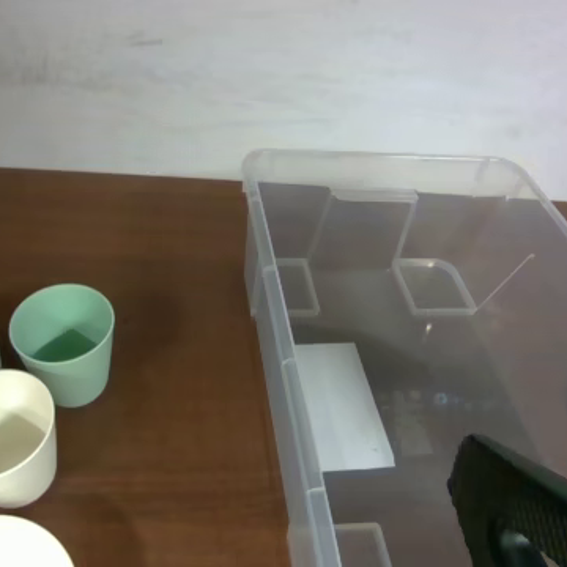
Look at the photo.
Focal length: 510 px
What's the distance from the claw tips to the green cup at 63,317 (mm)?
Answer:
The green cup at 63,317 is 353 mm away.
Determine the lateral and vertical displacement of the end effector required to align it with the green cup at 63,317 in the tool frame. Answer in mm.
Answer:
In the end effector's frame, pointing the fingers straight at the green cup at 63,317 calls for a shift of 125 mm left and 140 mm down.
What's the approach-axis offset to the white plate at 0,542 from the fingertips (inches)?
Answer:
5.8 in more.
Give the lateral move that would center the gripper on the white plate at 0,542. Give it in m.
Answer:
0.135 m left to line up with the white plate at 0,542.
